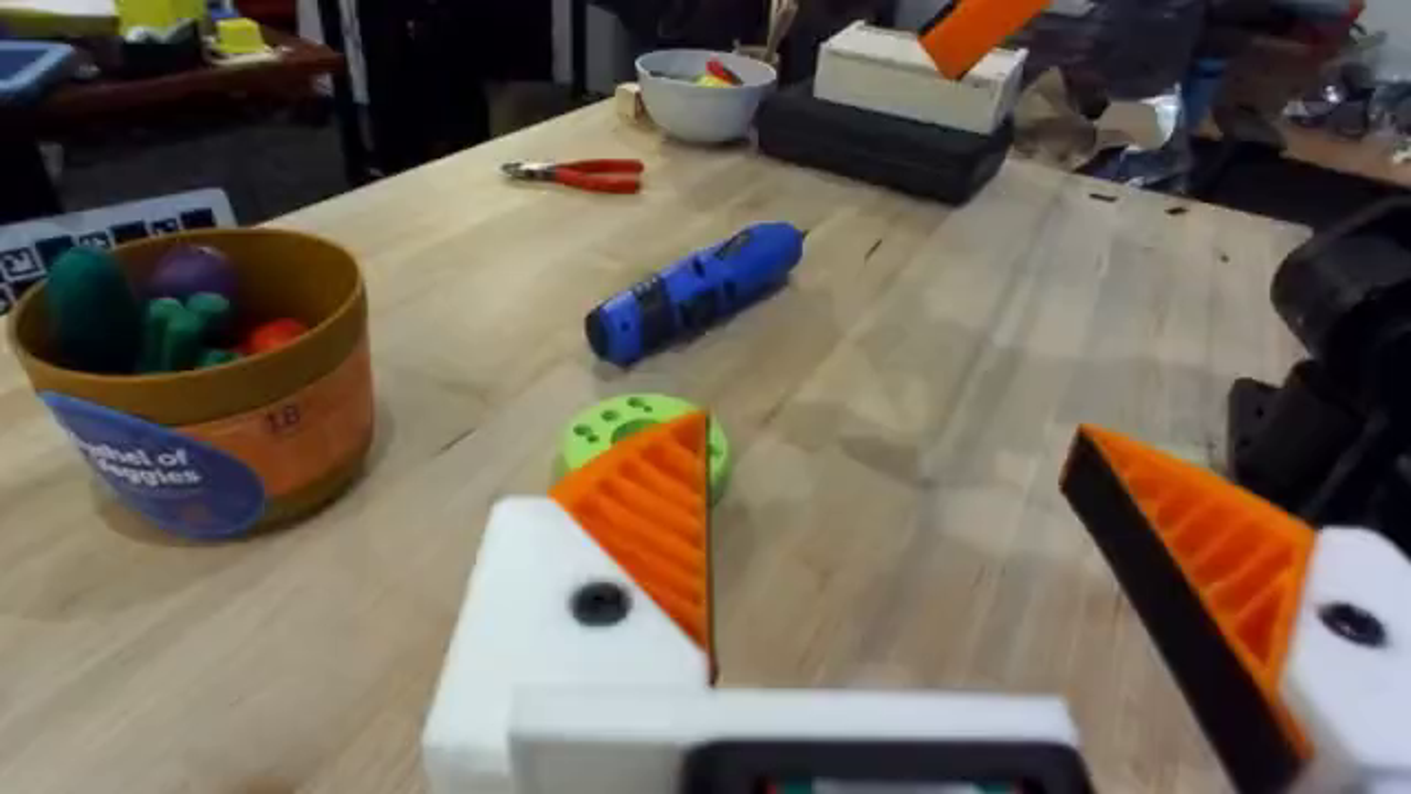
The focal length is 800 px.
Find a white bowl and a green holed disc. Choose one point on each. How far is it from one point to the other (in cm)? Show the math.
White bowl: at (702, 113), depth ≈ 82.9 cm
Green holed disc: at (629, 411), depth ≈ 44.0 cm
Gap across the image ≈ 30.7 cm
Depth gap = 82.9 - 44.0 = 38.9 cm
Straight-line distance = sqrt(gap across the image^2 + depth gap^2) = sqrt(30.7^2 + 38.9^2) = 49.6 cm
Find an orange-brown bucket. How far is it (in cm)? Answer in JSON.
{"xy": [228, 444], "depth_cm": 33.6}
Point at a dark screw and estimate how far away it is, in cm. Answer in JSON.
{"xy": [600, 603], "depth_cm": 13.5}
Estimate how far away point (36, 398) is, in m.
0.448
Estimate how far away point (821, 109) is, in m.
0.817
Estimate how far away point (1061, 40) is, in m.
1.233
